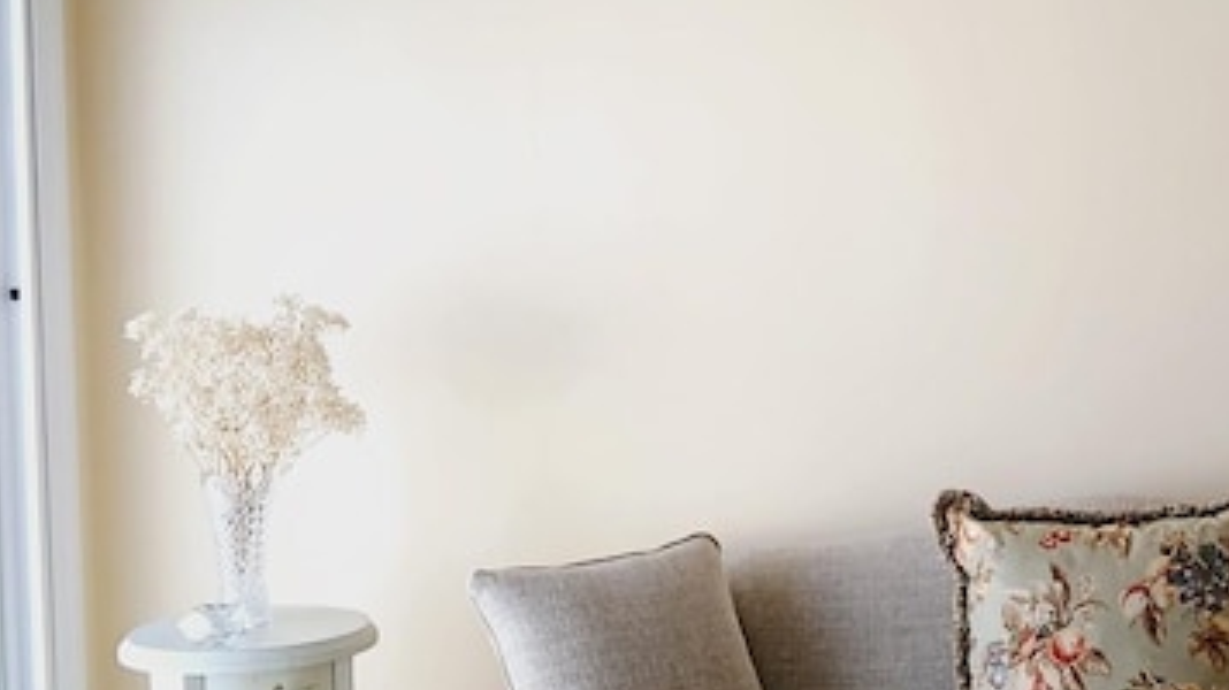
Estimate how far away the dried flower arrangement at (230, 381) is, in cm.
368.9
